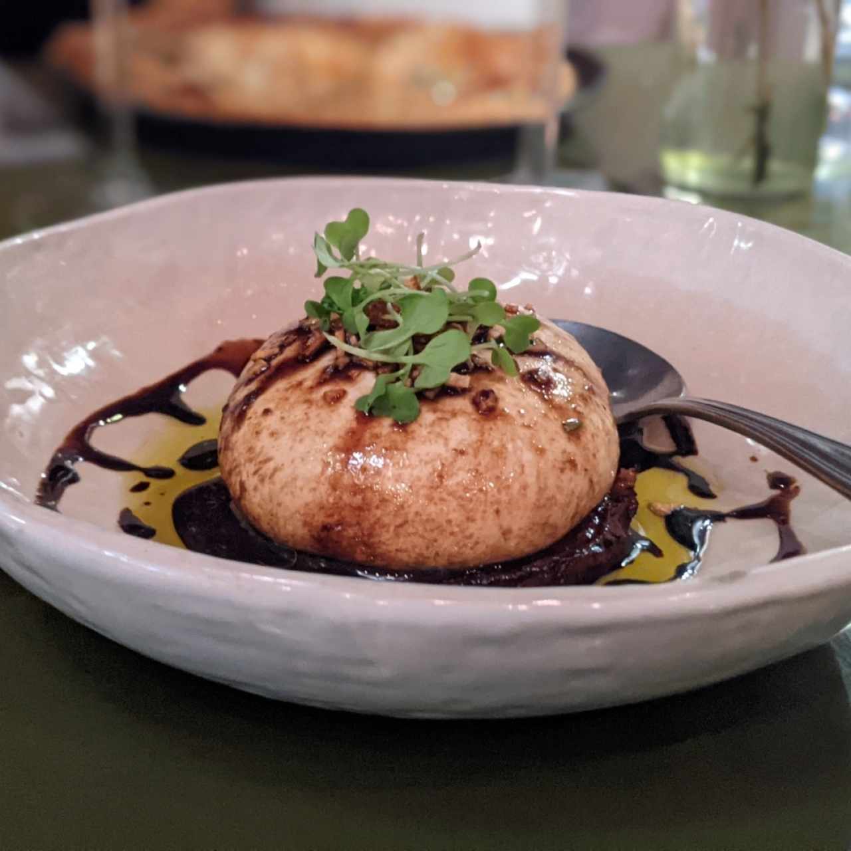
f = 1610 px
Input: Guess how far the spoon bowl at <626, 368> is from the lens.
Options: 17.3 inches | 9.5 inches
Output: 17.3 inches
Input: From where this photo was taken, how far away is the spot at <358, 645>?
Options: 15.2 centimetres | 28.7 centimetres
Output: 28.7 centimetres
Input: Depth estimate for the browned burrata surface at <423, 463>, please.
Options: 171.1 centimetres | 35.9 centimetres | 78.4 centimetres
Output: 35.9 centimetres
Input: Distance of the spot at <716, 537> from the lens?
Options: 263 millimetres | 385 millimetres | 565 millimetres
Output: 385 millimetres
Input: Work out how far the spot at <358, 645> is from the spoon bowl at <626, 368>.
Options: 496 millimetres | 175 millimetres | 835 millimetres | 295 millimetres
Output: 175 millimetres
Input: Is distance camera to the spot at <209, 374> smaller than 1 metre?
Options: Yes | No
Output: Yes
